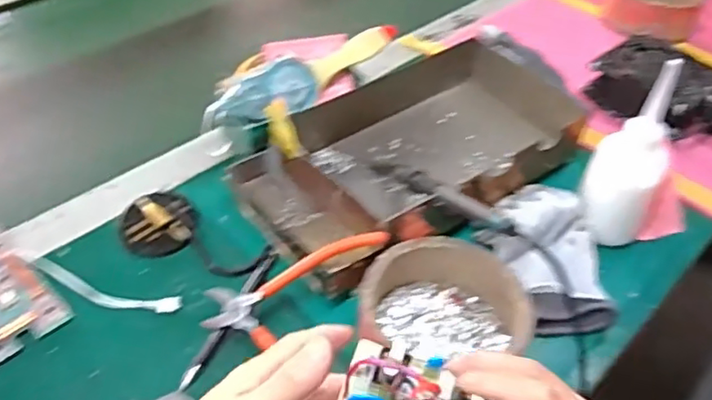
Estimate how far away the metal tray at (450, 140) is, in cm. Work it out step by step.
Opposite edges: (265, 236), (537, 73)
True size ~ 31.5 cm
Size in pixels = sqrt((537 - 265)**2 + (236 - 73)**2) = 317 px
Focal length ~ 610 px
Distance from the camera = focal length * true size / size in pixels = 610 * 31.5 / 317 = 60.6 cm
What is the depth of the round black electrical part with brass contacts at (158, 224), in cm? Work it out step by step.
Opposite edges: (118, 224), (197, 224)
True size ~ 7.0 cm
Size in pixels = 197 - 118 = 79 px
Distance from the camera = focal length * true size / size in pixels = 610 * 7.0 / 79 = 54.1 cm
